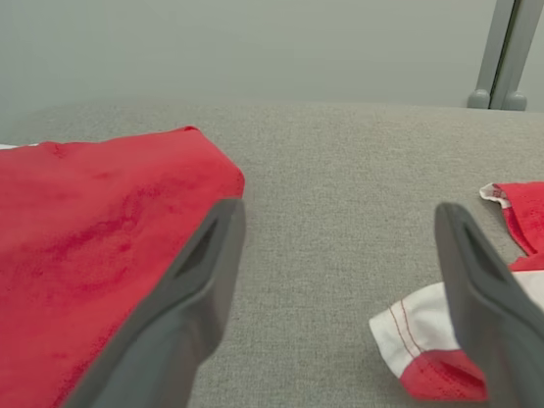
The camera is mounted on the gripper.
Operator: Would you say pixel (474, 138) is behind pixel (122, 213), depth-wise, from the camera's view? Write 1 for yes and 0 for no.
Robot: 1
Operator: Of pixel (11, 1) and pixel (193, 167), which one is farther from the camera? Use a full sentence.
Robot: Between pixel (11, 1) and pixel (193, 167), the one that lies farther from the camera is pixel (11, 1).
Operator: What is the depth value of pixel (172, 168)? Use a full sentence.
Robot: Judging by eye, pixel (172, 168) is 11.2 in from the camera.
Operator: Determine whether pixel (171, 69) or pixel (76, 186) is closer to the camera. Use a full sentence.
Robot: Depth-wise, of pixel (171, 69) and pixel (76, 186), the nearer is pixel (76, 186).
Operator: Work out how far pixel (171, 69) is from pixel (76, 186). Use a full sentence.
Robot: The straight-line distance between pixel (171, 69) and pixel (76, 186) is 25.0 in.
